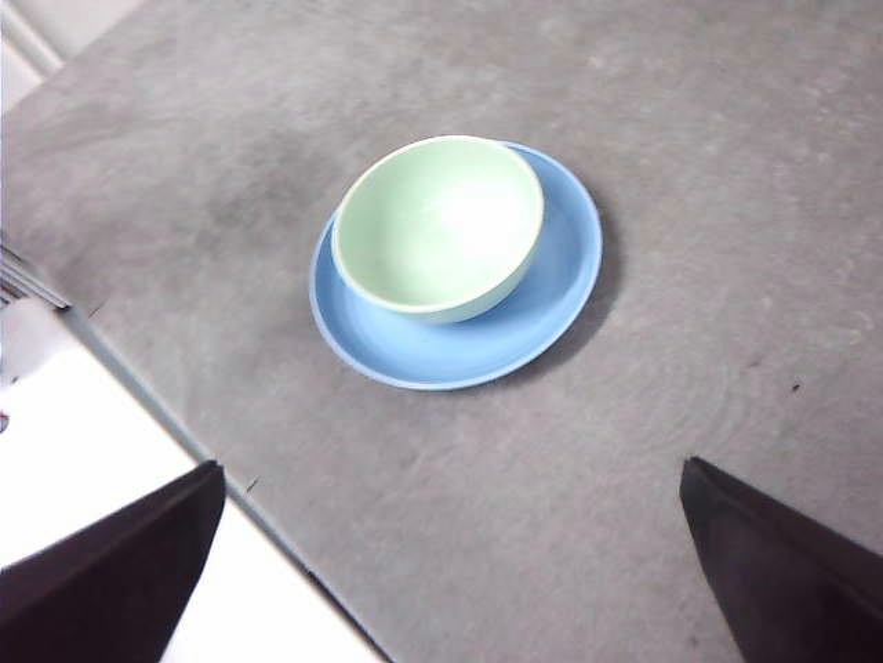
To line the gripper up with the bowl at column 439, row 228, it needs to move 10 mm to the left.
The bowl at column 439, row 228 lies ahead of the gripper tips, along the gripper axis, by 334 mm.
